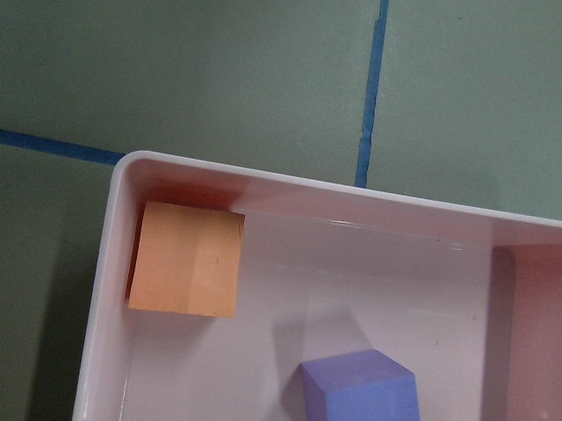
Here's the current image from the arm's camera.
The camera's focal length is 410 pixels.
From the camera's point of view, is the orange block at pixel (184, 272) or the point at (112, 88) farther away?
The point at (112, 88).
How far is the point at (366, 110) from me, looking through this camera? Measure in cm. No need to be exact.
34 centimetres.
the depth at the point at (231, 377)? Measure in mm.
298 millimetres.
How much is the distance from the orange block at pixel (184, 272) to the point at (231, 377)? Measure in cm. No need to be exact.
10 centimetres.
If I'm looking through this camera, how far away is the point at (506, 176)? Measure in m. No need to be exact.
0.36 metres.
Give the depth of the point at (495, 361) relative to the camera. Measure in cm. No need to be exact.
34 centimetres.
